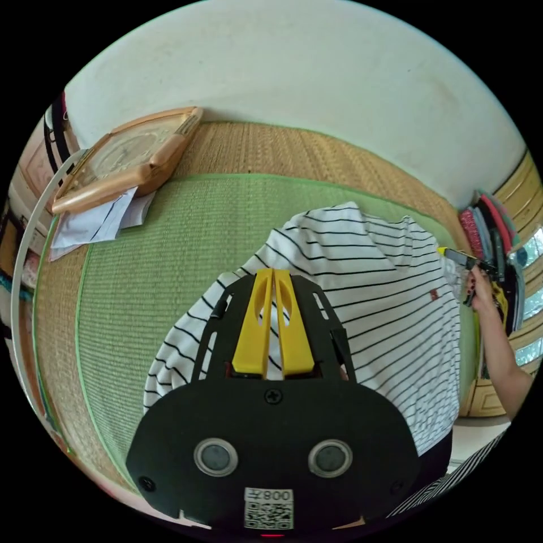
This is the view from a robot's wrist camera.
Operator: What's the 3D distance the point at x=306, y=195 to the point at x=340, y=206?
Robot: 77 mm or so.
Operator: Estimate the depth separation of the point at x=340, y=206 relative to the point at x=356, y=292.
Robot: That's about 45 mm.
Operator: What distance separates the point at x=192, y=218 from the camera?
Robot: The depth is 258 mm.
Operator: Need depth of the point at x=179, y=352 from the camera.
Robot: That's 184 mm.
